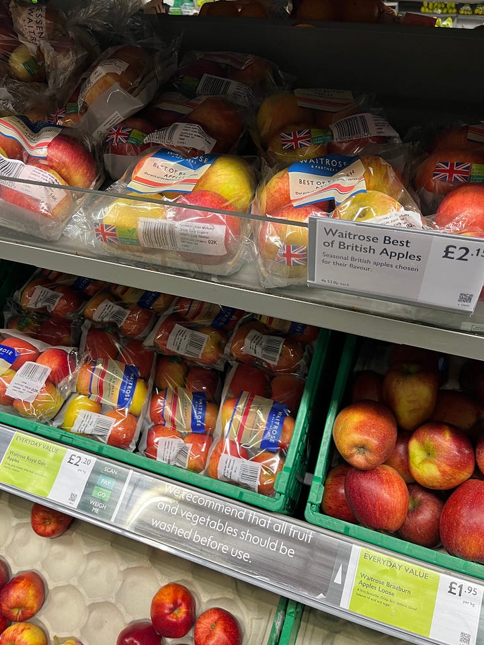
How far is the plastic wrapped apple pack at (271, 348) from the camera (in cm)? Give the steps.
Opposite edges: (230, 337), (310, 353)
Actual span ≈ 17.9 cm
Span in the image = √((310 - 230)² + (353 - 337)²) = 82 px
Focal length ≈ 480 px
Depth = focal length × actual span / span in the image = 480 × 17.9 / 82 = 104.8 cm
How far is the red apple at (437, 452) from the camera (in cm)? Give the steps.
Opposite edges: (441, 423), (441, 490)
Actual span ≈ 11.6 cm
Span in the image = 490 - 423 = 67 px
Depth = focal length × actual span / span in the image = 480 × 11.6 / 67 = 83.1 cm
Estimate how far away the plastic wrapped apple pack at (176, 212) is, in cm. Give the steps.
Opposite edges: (77, 212), (248, 211)
Actual span ≈ 26.6 cm
Span in the image = √((248 - 77)² + (212 - 211)²) = 171 px
Depth = focal length × actual span / span in the image = 480 × 26.6 / 171 = 74.7 cm
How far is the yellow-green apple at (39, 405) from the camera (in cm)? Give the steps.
Opposite edges: (20, 414), (61, 394)
Actual span ≈ 10.3 cm
Span in the image = √((61 - 20)² + (414 - 394)²) = 46 px
Depth = focal length × actual span / span in the image = 480 × 10.3 / 46 = 107.5 cm
